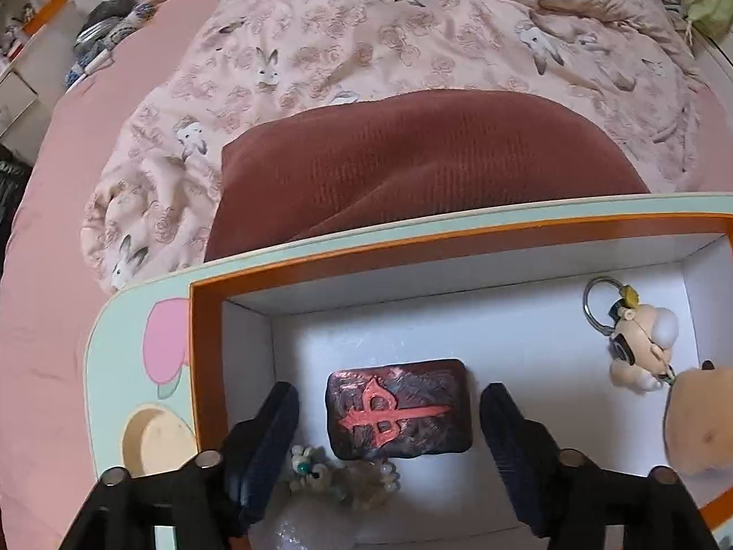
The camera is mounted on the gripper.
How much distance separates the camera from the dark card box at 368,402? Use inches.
5.1

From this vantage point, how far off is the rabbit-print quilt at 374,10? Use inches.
12.3

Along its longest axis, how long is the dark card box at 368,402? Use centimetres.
5.6

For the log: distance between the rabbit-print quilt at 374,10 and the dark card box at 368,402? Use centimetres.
43.1

